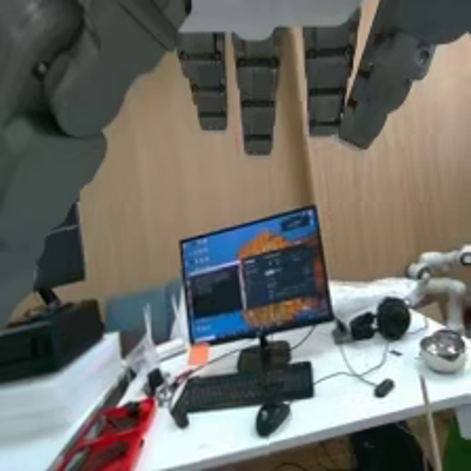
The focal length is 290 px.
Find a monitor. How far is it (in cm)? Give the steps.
Position in the image: (263, 276)
Endpoints: (186, 287), (325, 265)
Apparent span = √((325 - 186)² + (287 - 265)²) = 141 px
True span ≈ 53.7 cm
Depth = focal length × true span / apparent span = 290 × 53.7 / 141 = 110.4 cm
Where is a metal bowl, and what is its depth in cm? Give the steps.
Position in the image: (444, 350)
Endpoints: (443, 331), (443, 371)
Apparent span = 371 - 331 = 40 px
True span ≈ 10.6 cm
Depth = focal length × true span / apparent span = 290 × 10.6 / 40 = 76.8 cm
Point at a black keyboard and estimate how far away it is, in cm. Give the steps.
Position in the image: (293, 381)
Endpoints: (181, 399), (311, 379)
Apparent span = √((311 - 181)² + (399 - 379)²) = 132 px
True span ≈ 42.9 cm
Depth = focal length × true span / apparent span = 290 × 42.9 / 132 = 94.2 cm
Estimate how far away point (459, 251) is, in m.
2.478
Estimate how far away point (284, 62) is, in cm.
285.0
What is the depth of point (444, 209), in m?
2.736
